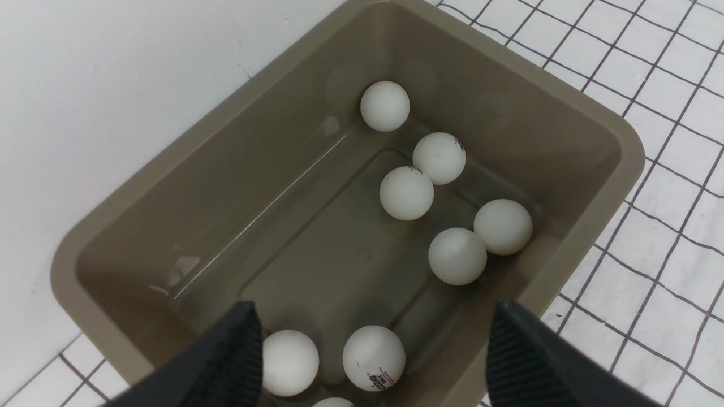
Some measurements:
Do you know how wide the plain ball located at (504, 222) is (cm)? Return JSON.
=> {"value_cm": 3.9}
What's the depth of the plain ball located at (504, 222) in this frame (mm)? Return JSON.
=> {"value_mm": 368}
